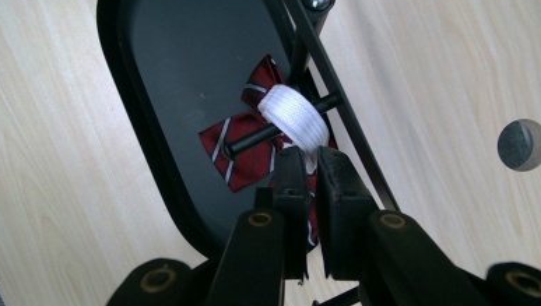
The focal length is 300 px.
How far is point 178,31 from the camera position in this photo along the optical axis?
27.5cm

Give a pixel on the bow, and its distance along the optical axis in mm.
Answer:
(250, 166), 279 mm

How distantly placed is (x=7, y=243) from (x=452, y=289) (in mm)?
379

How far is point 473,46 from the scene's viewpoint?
0.275 metres

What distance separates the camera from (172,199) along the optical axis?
29.0 centimetres

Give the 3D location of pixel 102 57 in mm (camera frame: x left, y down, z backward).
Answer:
(155, -88, -281)

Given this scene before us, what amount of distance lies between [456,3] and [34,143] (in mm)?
414

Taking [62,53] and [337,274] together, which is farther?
[62,53]

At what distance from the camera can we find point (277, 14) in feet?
0.886

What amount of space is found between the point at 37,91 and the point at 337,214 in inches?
12.73

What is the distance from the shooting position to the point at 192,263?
11.59 inches

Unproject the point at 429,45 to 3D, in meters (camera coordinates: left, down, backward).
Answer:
(-0.148, -0.100, -0.275)

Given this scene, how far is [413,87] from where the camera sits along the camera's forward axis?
0.912 ft

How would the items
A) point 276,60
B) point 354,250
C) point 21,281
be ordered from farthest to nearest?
point 21,281 > point 276,60 > point 354,250

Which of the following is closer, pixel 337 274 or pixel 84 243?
pixel 337 274

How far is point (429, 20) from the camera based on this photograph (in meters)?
0.273

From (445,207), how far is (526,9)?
198 mm

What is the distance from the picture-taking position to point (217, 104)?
10.98 inches
